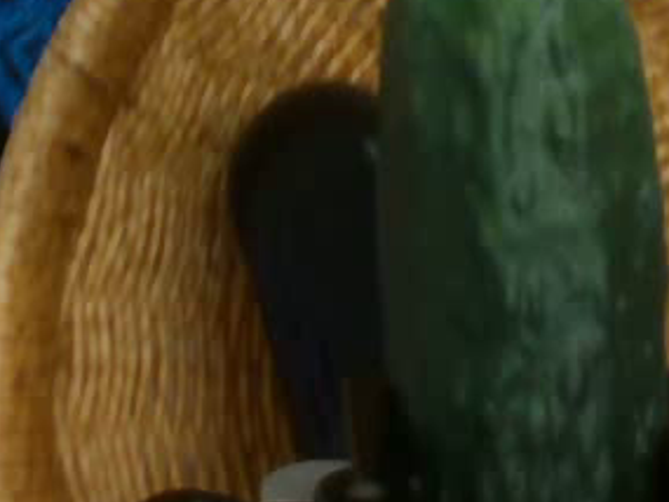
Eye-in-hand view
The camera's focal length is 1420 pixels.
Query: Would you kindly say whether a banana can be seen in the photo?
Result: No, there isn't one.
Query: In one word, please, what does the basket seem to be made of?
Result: Wicker
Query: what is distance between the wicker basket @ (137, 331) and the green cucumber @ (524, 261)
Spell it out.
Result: Seventeen centimetres
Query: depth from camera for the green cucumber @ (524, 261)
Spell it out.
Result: Fourteen centimetres
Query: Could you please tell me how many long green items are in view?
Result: There is one long green item in view.
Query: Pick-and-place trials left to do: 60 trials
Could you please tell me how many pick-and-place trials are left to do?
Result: 60 trials
